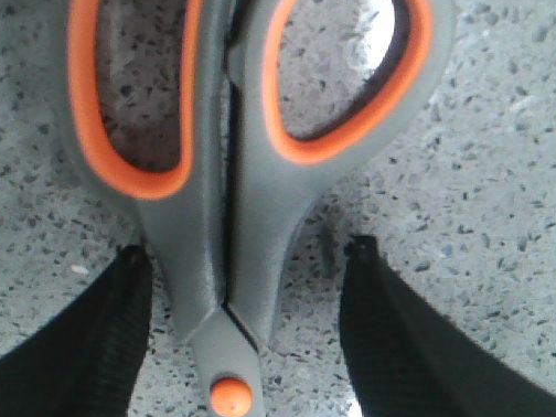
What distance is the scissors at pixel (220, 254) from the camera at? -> 4.9 inches
